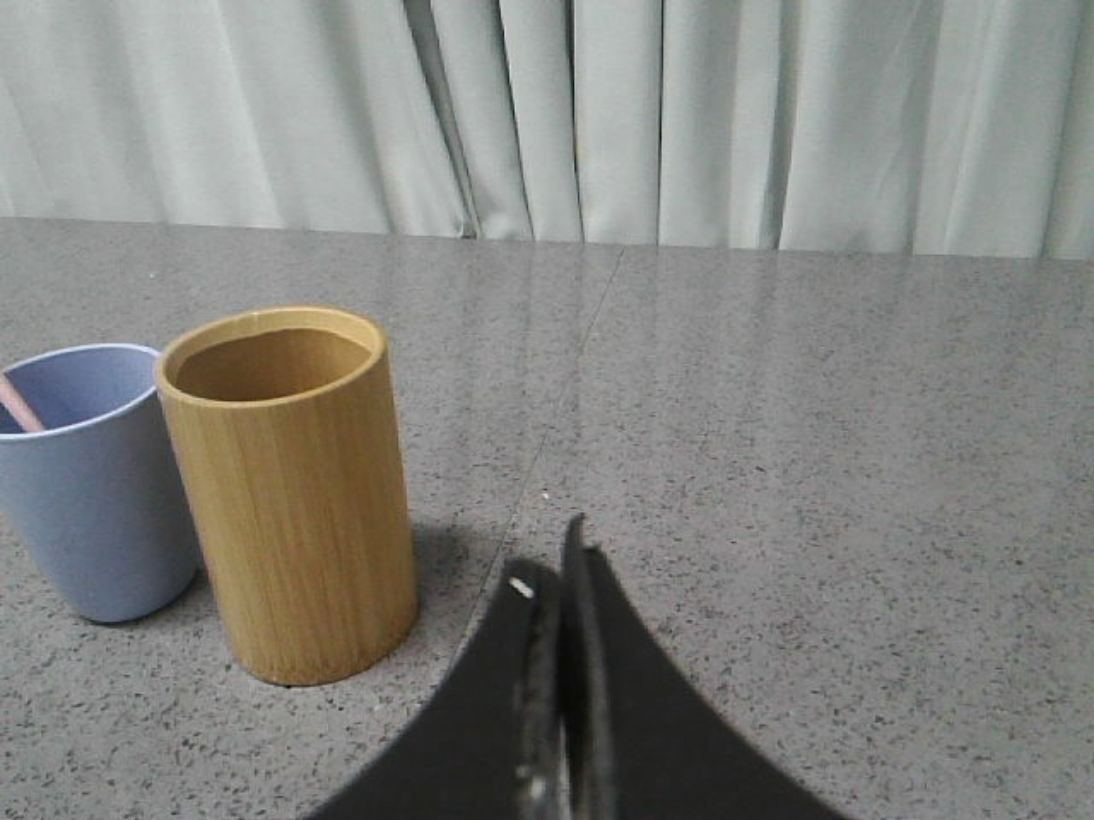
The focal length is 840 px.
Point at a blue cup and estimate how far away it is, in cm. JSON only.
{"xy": [93, 499], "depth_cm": 33.0}
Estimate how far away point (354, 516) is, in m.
0.303
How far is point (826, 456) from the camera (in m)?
0.465
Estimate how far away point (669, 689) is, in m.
0.080
